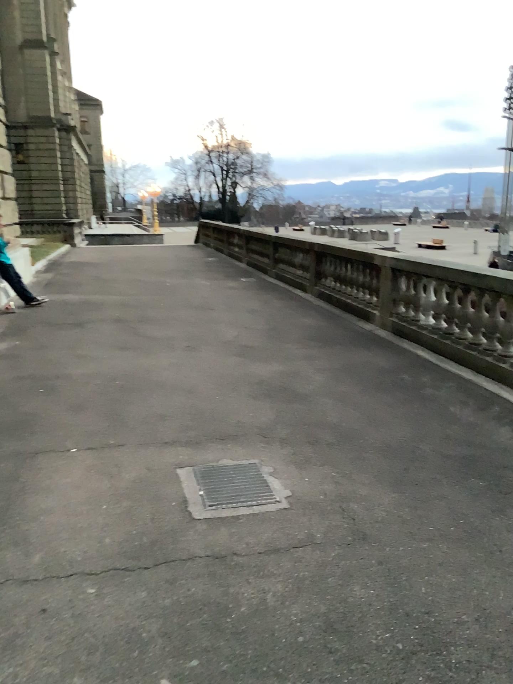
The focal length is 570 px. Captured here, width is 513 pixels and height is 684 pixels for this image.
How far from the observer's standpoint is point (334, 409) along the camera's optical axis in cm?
482

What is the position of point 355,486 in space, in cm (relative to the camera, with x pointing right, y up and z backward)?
(62, -94, -354)

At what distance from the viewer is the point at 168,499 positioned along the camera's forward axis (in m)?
3.31

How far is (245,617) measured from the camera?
7.85ft

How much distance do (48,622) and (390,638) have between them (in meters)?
1.40

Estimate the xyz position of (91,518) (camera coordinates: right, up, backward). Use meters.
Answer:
(-0.90, -1.00, -3.10)

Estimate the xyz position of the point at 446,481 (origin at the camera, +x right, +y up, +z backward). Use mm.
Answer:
(1223, -938, -3643)

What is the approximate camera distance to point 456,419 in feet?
15.3

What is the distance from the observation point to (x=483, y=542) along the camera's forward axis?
298cm

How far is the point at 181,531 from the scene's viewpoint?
3.00m

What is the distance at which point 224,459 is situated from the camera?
3.85 metres

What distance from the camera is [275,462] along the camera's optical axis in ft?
12.6

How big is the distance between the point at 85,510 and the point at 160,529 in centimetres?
47

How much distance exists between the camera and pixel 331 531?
3.03 m

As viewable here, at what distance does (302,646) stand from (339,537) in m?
0.79

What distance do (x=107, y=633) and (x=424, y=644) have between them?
50.5 inches
